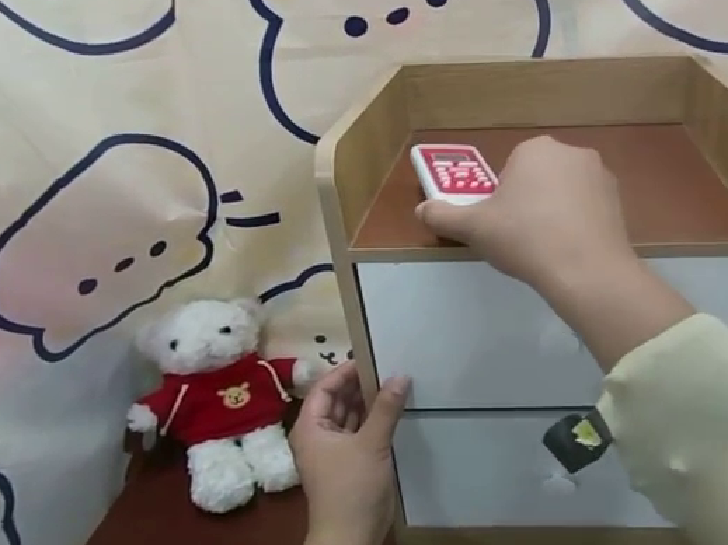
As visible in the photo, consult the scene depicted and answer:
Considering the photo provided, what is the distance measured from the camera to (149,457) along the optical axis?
862 mm

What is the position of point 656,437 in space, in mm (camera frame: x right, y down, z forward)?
(131, 84, 285)

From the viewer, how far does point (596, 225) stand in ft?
1.119

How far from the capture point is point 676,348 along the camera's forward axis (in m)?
0.290

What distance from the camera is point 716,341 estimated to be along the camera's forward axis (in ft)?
0.959

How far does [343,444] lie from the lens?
0.481m

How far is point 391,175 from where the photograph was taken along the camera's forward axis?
0.577 meters

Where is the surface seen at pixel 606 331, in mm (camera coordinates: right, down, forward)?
(119, 33, 316)

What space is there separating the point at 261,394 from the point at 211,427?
6.5 cm

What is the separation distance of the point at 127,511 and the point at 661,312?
663 millimetres

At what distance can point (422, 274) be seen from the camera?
0.458m

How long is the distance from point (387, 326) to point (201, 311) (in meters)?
0.389

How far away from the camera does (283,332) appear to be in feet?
2.874

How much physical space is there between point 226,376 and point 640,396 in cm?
61.4

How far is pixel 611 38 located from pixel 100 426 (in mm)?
693

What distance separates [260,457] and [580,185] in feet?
1.850

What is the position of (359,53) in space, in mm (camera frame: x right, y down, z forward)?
(-3, -234, 661)

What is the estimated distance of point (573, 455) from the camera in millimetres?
339
